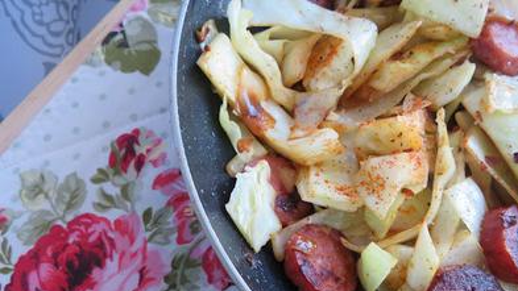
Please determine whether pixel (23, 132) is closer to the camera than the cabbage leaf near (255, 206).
no
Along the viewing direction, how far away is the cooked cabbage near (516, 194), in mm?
about 437 mm
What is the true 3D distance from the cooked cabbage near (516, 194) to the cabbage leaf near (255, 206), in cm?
about 10.2 cm
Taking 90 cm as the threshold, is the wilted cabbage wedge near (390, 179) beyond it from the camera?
no
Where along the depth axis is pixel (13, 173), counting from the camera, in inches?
about 19.8 in
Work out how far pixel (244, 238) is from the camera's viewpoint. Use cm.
about 41.5 cm
